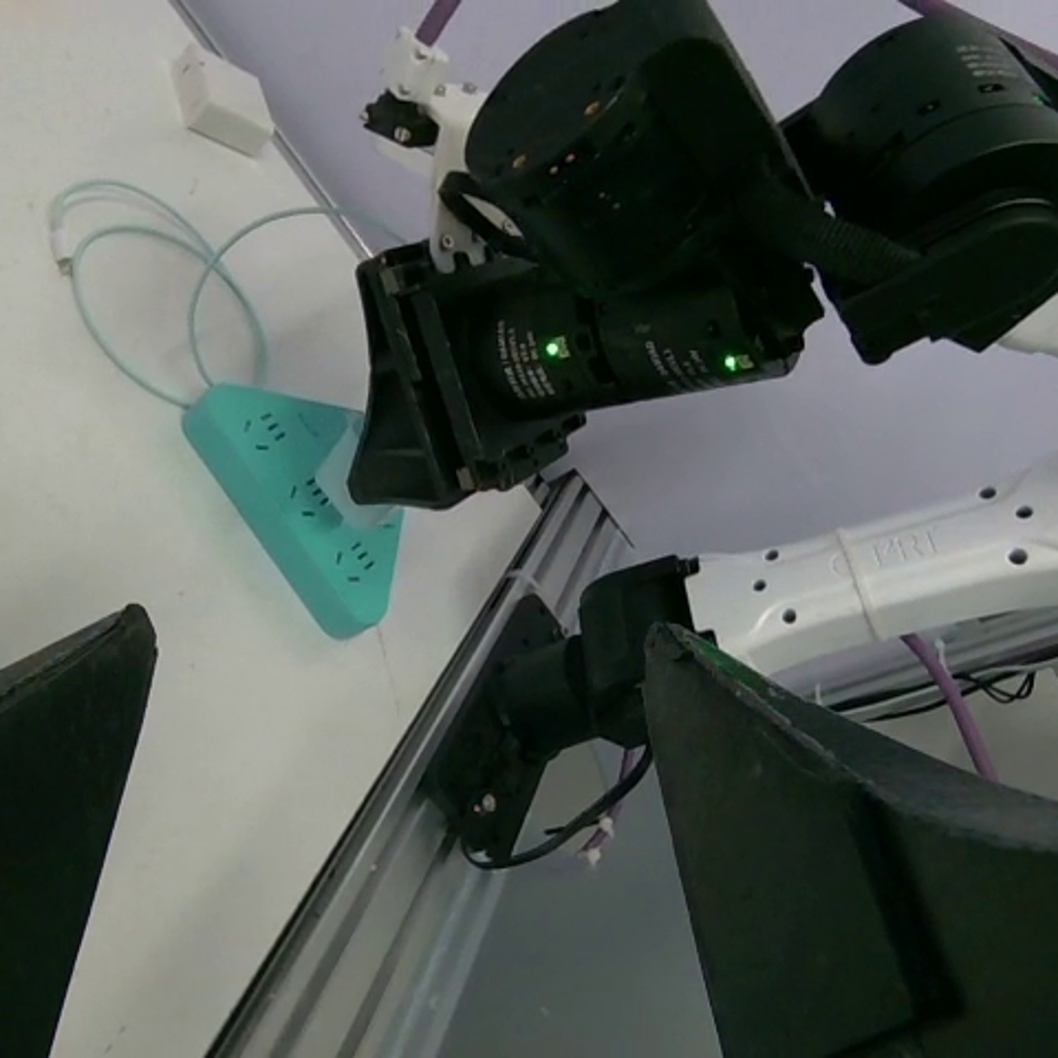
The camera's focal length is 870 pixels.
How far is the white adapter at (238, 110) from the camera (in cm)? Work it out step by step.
Physical span ≈ 7.6 cm
Endpoints: (172, 75), (275, 130)
Span in the image = √((275 - 172)² + (130 - 75)²) = 117 px
Depth = focal length × physical span / span in the image = 870 × 7.6 / 117 = 56.5 cm
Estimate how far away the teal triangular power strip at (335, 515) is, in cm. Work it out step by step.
Physical span ≈ 13.5 cm
Endpoints: (245, 386), (389, 591)
Span in the image = √((389 - 245)² + (591 - 386)²) = 251 px
Depth = focal length × physical span / span in the image = 870 × 13.5 / 251 = 46.8 cm
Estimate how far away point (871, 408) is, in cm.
66.3
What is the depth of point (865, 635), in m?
0.427
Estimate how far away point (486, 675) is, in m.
0.544
